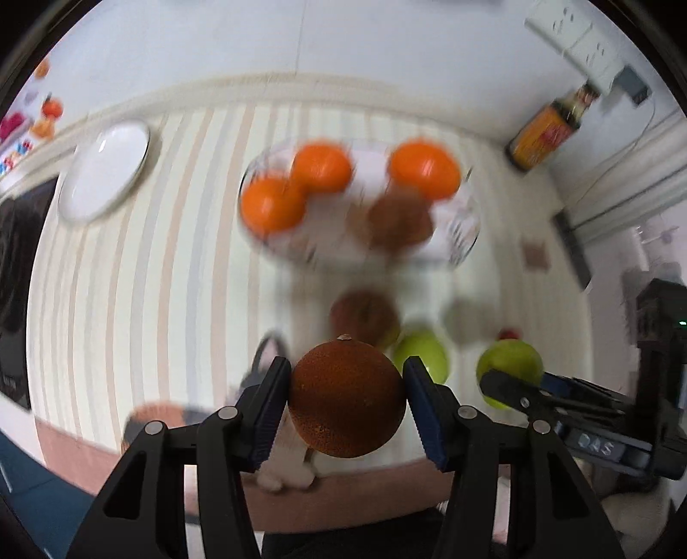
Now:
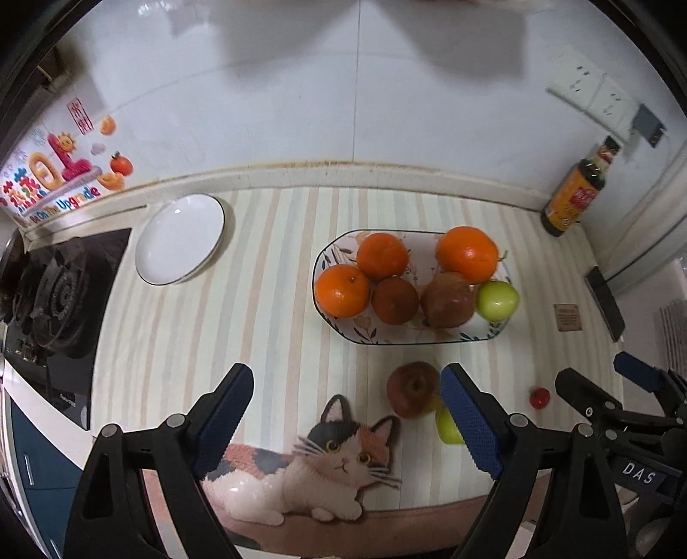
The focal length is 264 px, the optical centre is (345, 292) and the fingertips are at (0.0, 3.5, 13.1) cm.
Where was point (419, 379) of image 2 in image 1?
[369, 309]
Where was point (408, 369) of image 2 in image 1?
[355, 296]
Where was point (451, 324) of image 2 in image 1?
[405, 245]
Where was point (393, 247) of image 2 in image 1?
[335, 160]
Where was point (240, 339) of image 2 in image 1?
[159, 274]
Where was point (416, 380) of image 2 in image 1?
[365, 309]
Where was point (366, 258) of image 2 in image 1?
[301, 170]
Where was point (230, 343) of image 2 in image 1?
[149, 280]
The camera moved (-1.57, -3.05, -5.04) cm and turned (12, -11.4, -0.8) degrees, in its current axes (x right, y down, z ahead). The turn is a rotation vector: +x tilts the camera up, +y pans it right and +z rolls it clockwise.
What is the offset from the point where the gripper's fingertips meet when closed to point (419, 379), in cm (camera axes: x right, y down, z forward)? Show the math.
Match in image 1: (369, 309)
Lens distortion: too large to triangulate
Estimated depth: about 25.0 cm
Right of the camera: about 7.5 cm
Down from the camera: about 8.9 cm
Offset = (right, down, depth) - fingertips = (7.5, 8.9, 25.0) - (0.0, 3.5, 13.1) = (7.5, 5.4, 11.9) cm
Between the fingers? no
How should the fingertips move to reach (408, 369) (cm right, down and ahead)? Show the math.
Match in image 1: (355, 296)
Lens distortion: too large to triangulate
Estimated depth: about 26.2 cm
Right of the camera: about 6.6 cm
Down from the camera: about 8.1 cm
Offset = (right, down, depth) - fingertips = (6.6, 8.1, 26.2) - (0.0, 3.5, 13.1) = (6.6, 4.6, 13.1) cm
Between the fingers? no
